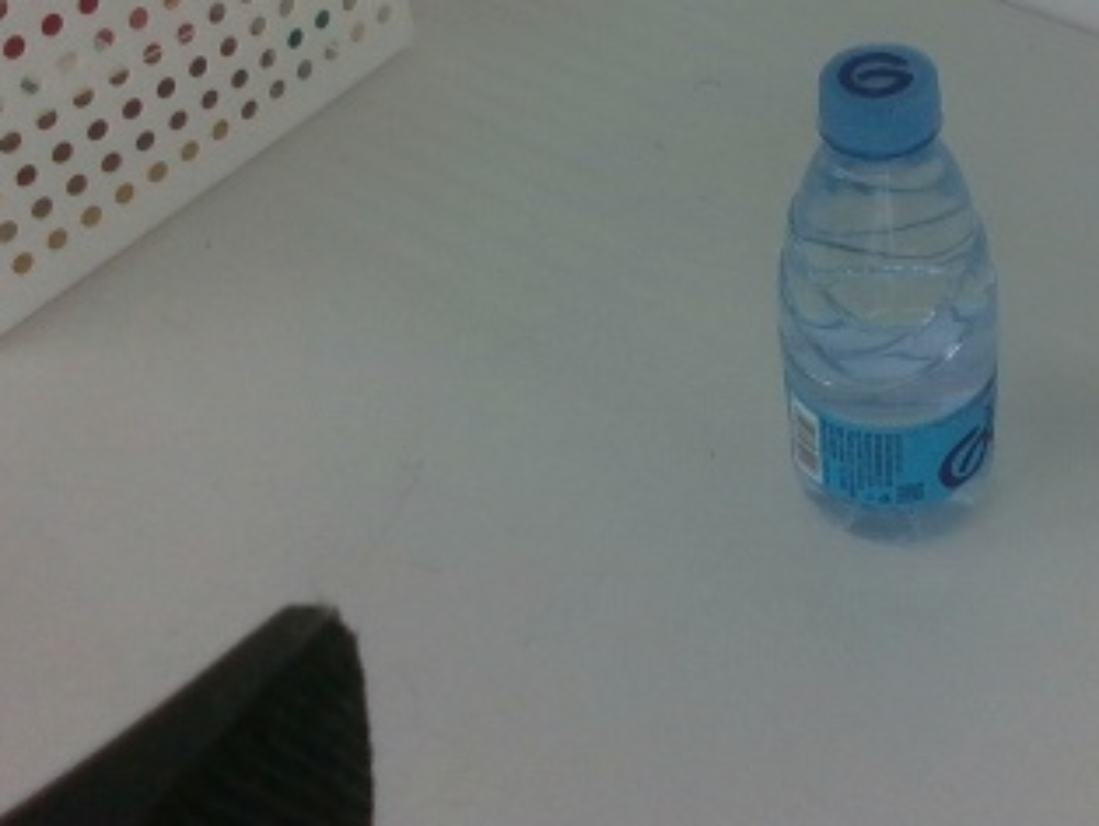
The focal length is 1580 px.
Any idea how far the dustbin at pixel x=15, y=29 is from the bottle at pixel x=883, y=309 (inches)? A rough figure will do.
Around 12 in, point to point.
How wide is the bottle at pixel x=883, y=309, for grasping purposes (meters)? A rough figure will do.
0.06 m, roughly.
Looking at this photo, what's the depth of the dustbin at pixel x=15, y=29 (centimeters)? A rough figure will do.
It's about 53 cm away.
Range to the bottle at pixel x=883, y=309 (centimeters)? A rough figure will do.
Roughly 44 cm.
